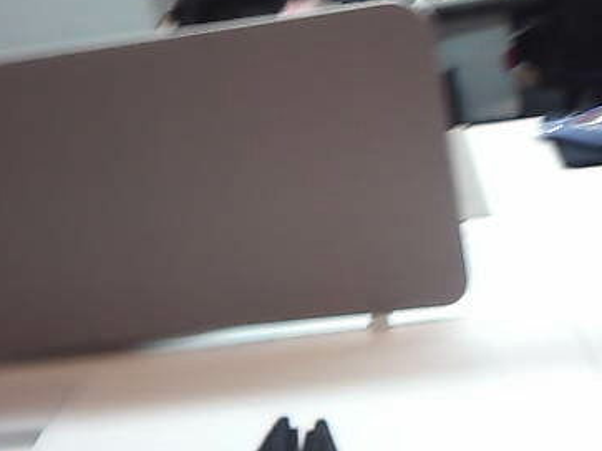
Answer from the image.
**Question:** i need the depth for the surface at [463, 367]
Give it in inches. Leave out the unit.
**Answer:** 28.5

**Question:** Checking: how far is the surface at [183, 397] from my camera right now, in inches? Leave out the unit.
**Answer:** 30.4

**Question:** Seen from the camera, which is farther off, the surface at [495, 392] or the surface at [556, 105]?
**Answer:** surface at [556, 105]

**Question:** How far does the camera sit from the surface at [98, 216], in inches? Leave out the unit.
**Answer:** 30.8

